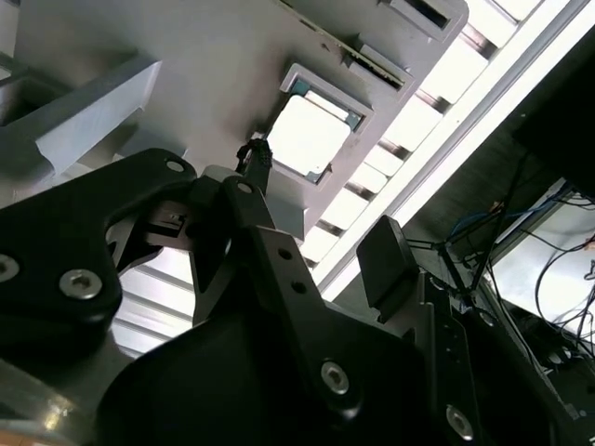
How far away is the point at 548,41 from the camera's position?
217 mm

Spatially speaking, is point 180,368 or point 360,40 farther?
point 360,40

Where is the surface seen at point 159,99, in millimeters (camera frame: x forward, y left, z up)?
(230, 86, 76)

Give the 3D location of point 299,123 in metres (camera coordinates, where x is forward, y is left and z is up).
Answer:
(0.223, -0.002, 0.059)

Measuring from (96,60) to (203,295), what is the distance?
0.185 m

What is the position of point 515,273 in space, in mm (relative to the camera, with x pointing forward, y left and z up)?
(1267, -760, -186)

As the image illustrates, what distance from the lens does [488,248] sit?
1.062m

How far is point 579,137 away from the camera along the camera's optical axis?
92.3 cm

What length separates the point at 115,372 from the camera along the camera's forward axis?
0.207ft

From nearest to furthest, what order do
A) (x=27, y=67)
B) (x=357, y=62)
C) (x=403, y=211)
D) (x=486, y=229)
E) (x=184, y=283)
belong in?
1. (x=357, y=62)
2. (x=27, y=67)
3. (x=403, y=211)
4. (x=184, y=283)
5. (x=486, y=229)

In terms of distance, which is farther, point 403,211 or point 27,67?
point 403,211

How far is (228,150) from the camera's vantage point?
9.85 inches

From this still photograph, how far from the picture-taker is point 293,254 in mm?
92

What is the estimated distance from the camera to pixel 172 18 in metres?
0.204

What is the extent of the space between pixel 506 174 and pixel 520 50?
1.117 metres

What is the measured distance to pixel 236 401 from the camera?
0.201ft

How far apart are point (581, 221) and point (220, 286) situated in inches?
54.79

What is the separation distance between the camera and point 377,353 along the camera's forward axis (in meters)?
0.084

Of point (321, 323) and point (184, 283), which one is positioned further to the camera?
point (184, 283)

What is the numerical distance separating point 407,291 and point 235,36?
0.170m

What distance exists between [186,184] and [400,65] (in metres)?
0.166

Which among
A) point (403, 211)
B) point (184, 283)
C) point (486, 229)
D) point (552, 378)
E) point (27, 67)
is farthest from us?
point (552, 378)

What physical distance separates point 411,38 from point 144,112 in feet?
0.555
